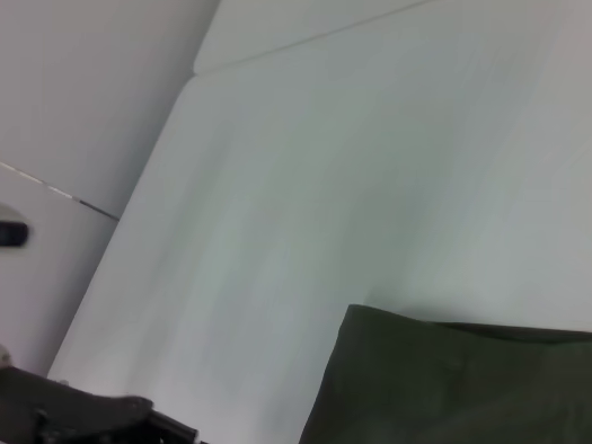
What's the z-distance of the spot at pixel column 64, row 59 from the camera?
86.6 cm
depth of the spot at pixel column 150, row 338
65.2 cm
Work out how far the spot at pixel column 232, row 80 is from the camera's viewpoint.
77.0 cm
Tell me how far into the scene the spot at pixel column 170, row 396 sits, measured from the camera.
57.4 cm
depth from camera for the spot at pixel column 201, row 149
75.7 cm
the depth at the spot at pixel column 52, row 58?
85.9 cm
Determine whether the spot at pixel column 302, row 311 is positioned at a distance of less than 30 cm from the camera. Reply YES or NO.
NO
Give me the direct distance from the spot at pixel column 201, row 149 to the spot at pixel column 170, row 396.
29.1 cm
